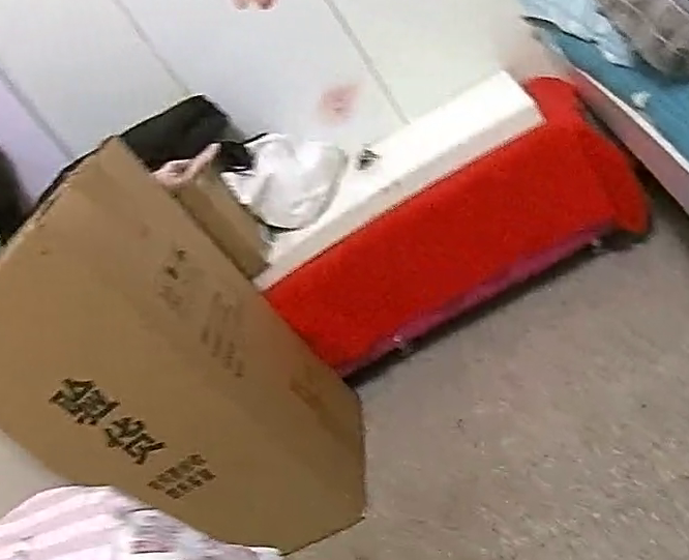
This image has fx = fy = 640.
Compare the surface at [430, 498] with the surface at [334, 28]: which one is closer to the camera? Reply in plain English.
The surface at [430, 498], I think.
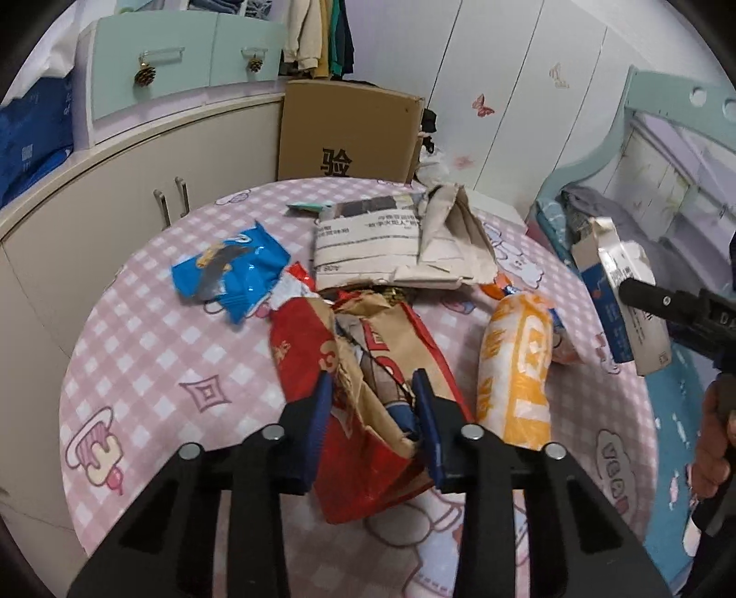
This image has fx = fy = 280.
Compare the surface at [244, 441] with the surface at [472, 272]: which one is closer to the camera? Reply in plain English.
The surface at [244, 441], I think.
